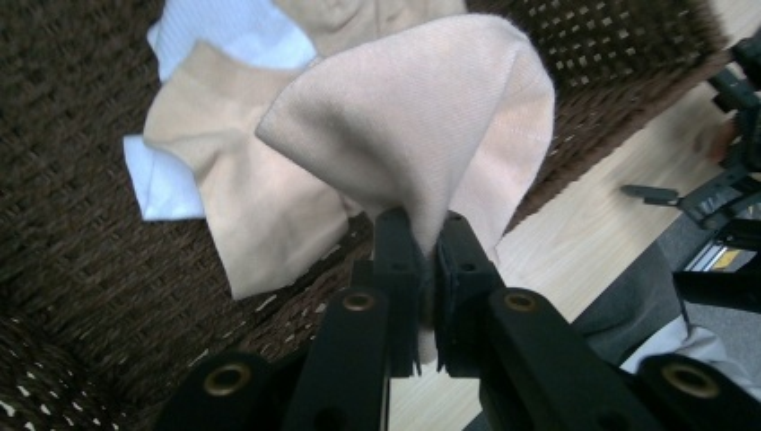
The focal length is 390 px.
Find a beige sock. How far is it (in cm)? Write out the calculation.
Pixel: (275, 212)
Opposite edges: (191, 54), (309, 266)
Size in pixels = sqrt((309 - 191)^2 + (266 - 54)^2) = 243 px
Physical size ≈ 13.6 cm
Depth = focal length * physical size / size in pixels = 390 * 13.6 / 243 = 21.8 cm
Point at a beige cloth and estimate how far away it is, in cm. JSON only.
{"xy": [341, 22], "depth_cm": 22.6}
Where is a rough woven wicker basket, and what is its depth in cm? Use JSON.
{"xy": [119, 309], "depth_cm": 22.8}
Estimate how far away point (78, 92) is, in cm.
21.4
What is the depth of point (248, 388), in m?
0.055
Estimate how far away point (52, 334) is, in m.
0.218
